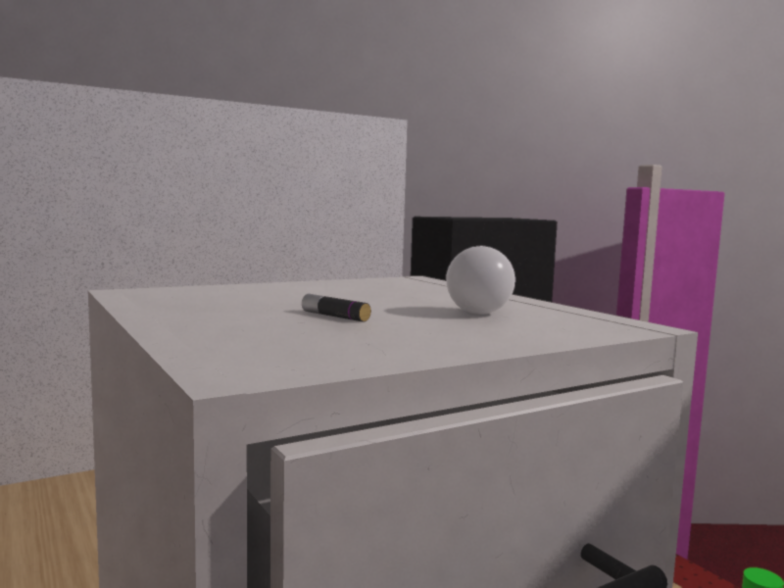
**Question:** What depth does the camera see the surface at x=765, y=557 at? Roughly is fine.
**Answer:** ~236 cm

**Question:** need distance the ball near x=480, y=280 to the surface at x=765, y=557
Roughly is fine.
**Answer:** ~258 cm

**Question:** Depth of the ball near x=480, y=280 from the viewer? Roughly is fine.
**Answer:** ~36 cm

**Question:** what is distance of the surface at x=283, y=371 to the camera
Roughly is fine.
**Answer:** ~24 cm

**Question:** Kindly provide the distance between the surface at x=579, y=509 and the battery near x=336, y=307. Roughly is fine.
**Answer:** ~16 cm

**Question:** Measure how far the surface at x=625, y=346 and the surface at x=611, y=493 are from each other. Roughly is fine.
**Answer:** ~7 cm

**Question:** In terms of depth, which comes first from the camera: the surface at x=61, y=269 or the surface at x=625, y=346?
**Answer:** the surface at x=625, y=346

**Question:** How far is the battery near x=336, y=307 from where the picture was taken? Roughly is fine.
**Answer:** ~35 cm

